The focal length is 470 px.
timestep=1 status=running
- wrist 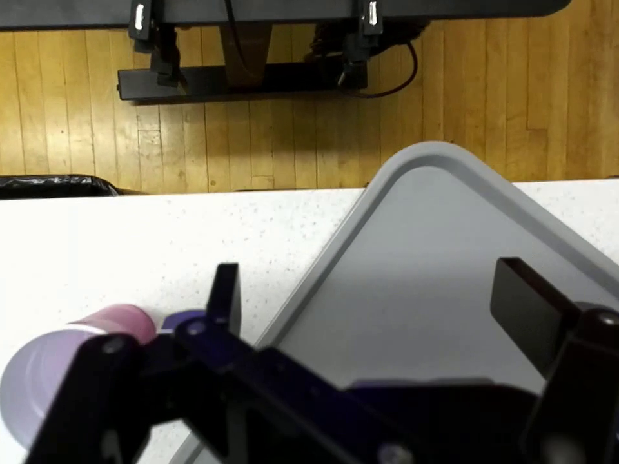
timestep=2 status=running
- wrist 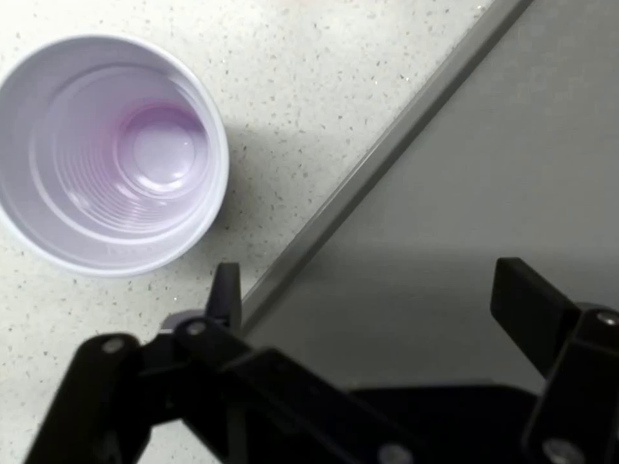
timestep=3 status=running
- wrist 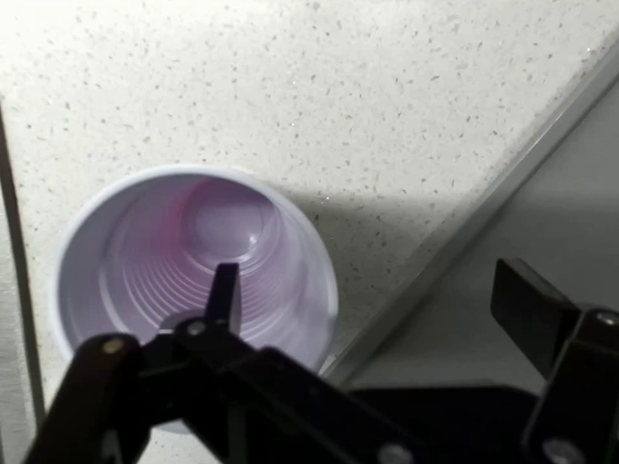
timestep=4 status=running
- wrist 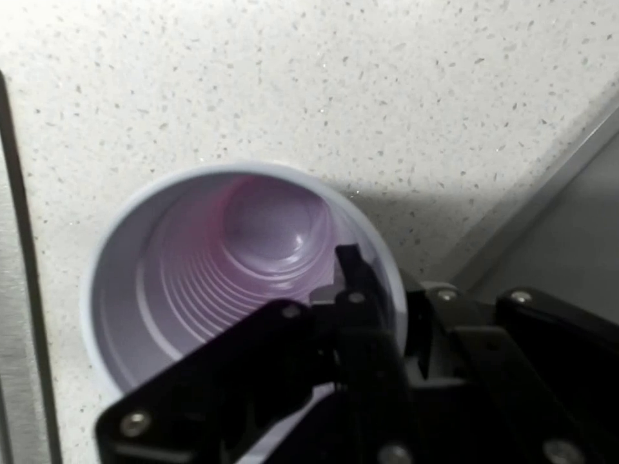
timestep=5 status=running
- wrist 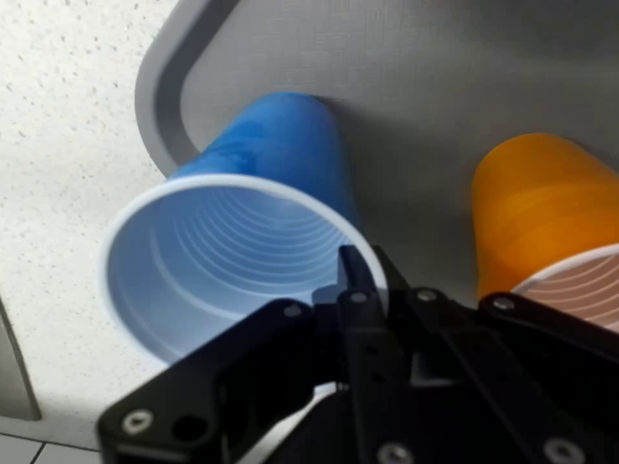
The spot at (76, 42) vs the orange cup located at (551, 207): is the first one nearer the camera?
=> No
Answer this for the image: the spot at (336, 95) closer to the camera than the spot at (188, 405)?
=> No
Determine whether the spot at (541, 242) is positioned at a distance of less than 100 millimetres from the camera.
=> No
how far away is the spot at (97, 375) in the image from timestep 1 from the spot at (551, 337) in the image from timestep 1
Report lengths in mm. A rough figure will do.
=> It comes to 112 millimetres.
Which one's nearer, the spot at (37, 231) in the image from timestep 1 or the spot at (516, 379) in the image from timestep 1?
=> The spot at (37, 231) in the image from timestep 1, I think.
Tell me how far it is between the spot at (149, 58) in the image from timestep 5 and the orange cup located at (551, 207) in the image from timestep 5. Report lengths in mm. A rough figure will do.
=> 192 millimetres or so.
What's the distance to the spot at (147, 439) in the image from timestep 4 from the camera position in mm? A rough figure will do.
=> It's 82 millimetres away.
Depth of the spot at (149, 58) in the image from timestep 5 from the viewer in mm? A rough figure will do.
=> That's 230 millimetres.
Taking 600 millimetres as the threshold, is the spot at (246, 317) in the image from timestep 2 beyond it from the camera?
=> No
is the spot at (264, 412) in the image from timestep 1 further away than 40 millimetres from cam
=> Yes
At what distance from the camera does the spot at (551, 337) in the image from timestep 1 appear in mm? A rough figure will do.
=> Around 128 millimetres.
